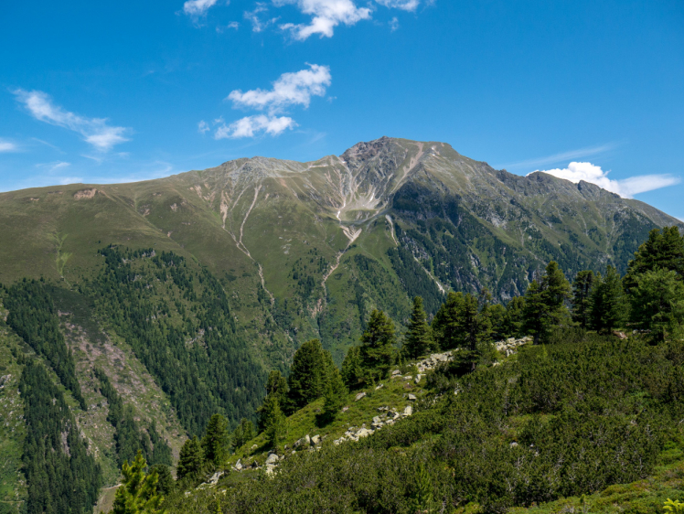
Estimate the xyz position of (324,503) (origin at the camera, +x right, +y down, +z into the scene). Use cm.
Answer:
(-111, 1566, 2114)

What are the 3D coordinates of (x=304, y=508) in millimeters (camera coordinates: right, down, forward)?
(-2391, 16061, 21209)

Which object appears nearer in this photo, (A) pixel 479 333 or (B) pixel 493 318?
(A) pixel 479 333

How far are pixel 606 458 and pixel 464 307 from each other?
31514 millimetres

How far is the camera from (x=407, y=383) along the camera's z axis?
46.6 m

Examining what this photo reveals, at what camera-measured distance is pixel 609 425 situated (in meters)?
22.2

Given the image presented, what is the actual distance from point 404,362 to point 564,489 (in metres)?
41.1

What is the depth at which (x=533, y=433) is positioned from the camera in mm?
24022

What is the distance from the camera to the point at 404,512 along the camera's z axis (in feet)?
61.4

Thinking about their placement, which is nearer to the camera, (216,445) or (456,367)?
(456,367)

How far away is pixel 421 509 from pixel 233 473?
28.8 meters

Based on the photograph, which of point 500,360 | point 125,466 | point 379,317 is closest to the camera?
point 125,466

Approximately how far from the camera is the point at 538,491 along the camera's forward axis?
61.8 feet

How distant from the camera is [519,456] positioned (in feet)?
70.0

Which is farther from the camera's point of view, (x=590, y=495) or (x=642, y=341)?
(x=642, y=341)

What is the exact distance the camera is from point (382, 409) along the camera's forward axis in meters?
40.8

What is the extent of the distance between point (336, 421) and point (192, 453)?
4359 centimetres

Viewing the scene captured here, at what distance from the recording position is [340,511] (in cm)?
2057

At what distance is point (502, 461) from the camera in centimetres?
2085

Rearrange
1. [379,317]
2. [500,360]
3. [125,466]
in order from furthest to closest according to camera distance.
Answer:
1. [379,317]
2. [500,360]
3. [125,466]

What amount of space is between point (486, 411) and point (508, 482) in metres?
10.4

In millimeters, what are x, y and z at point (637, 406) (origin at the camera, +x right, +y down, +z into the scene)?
(22372, 11364, 25360)

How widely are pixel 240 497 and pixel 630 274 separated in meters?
69.9
